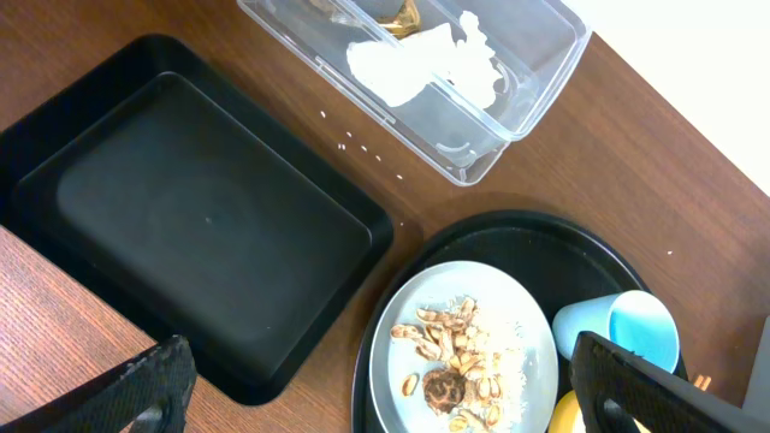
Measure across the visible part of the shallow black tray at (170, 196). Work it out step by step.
Real size ≈ 27.4 cm
Edges: (48, 101), (335, 318)
Size in pixels = √((335 - 48)² + (318 - 101)²) = 360 px
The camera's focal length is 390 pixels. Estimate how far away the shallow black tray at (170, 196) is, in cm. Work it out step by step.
Distance = focal length · real size / size in pixels = 390 · 27.4 / 360 = 29.7 cm
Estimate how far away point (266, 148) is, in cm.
36.4
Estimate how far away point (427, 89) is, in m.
0.34
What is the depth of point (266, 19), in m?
0.40
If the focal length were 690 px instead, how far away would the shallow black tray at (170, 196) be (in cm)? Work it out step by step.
Distance = focal length · real size / size in pixels = 690 · 27.4 / 360 = 52.5 cm
